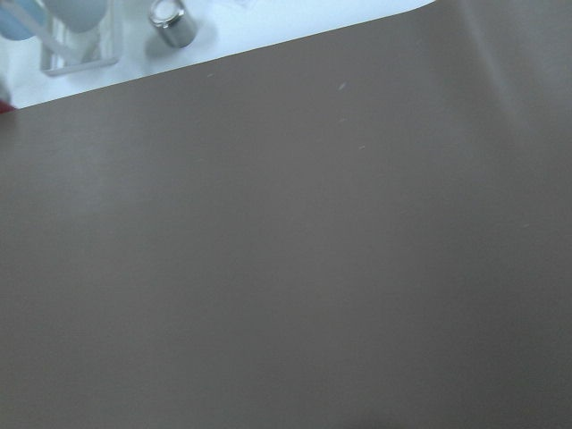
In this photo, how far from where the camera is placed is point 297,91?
481mm

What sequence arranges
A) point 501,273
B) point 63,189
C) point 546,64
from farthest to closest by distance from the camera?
point 63,189 > point 546,64 > point 501,273

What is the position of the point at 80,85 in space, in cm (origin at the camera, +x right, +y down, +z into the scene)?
(-34.5, -22.1, 69.7)

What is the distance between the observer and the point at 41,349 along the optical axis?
18.15 inches

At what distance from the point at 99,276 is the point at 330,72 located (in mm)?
351

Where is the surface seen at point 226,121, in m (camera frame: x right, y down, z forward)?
(-0.070, -0.111, 0.486)

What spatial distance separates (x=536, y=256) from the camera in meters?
0.405

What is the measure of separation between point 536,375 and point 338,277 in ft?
0.666

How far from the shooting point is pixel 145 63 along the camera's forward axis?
682 millimetres

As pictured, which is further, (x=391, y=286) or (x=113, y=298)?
(x=113, y=298)

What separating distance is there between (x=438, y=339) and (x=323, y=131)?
0.246 m

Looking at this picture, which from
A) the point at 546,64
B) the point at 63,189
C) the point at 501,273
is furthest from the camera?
the point at 63,189

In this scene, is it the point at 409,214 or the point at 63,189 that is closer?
the point at 409,214

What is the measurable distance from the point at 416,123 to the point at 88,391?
454 mm

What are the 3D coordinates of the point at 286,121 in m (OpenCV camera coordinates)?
(0.000, -0.108, 0.475)

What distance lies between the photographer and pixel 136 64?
2.246 ft

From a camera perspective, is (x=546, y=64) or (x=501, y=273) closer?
(x=501, y=273)

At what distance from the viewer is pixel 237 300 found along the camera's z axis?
0.440 meters

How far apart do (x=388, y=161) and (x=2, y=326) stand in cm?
47.4

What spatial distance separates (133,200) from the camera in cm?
48.2

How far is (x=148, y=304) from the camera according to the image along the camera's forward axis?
1.487 ft

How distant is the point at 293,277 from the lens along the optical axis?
1.430 feet

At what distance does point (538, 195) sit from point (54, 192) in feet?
1.770
